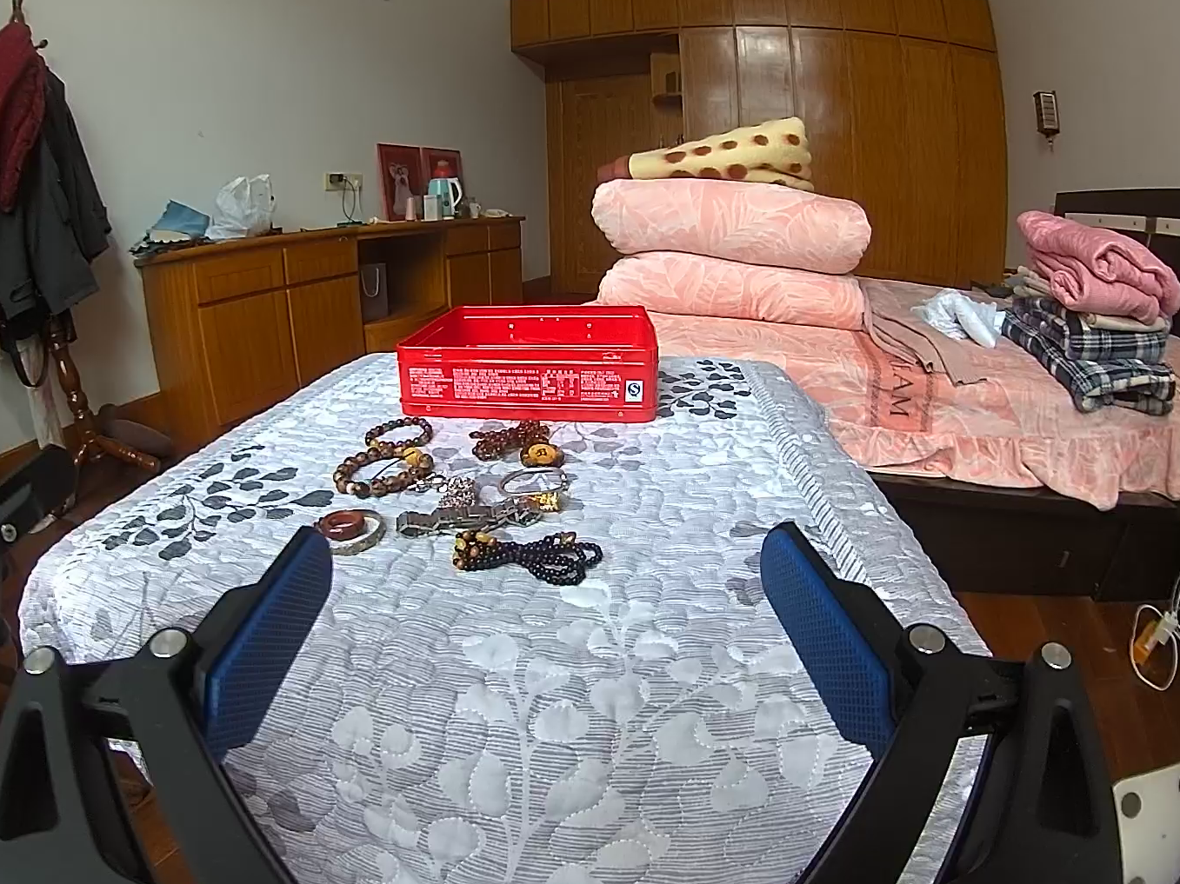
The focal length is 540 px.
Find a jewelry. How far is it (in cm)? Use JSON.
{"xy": [557, 558], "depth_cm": 28.7}
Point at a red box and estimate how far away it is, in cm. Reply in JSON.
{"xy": [481, 362], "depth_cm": 48.7}
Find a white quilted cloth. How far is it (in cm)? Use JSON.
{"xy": [625, 742], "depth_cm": 16.8}
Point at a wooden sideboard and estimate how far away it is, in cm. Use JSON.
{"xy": [249, 319], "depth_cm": 165.4}
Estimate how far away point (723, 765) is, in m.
0.152
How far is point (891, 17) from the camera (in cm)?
242.5
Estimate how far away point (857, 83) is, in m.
2.715
